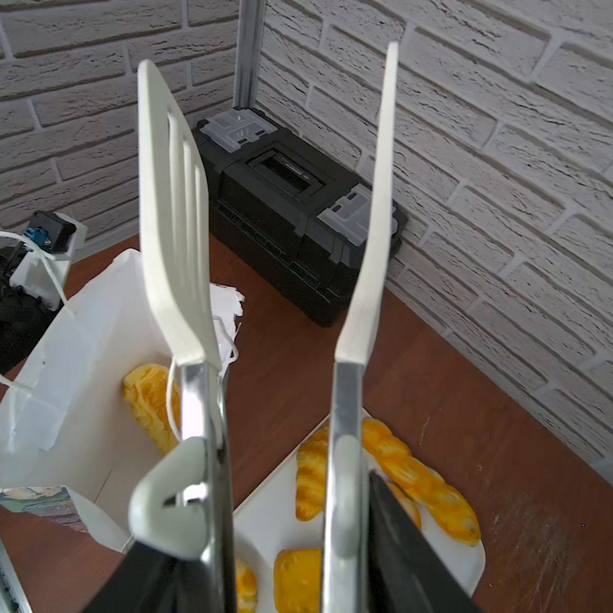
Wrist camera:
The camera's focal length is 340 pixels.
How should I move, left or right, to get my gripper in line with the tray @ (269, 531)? That's left.
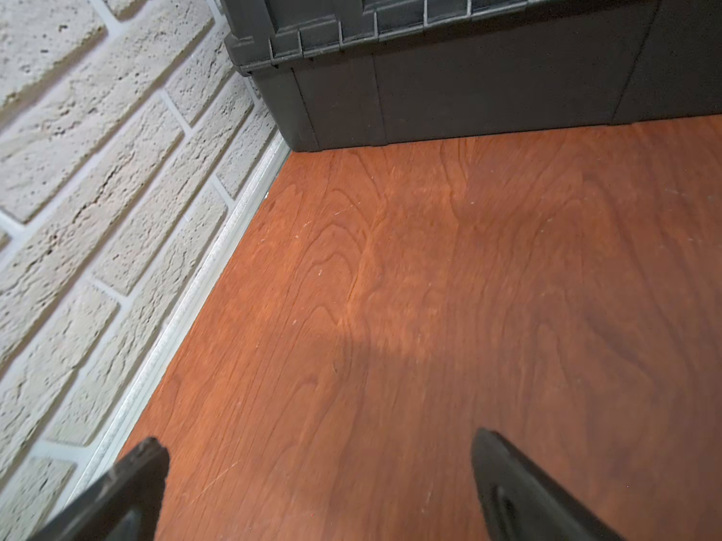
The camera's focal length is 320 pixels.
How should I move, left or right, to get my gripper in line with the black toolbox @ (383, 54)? That's right.
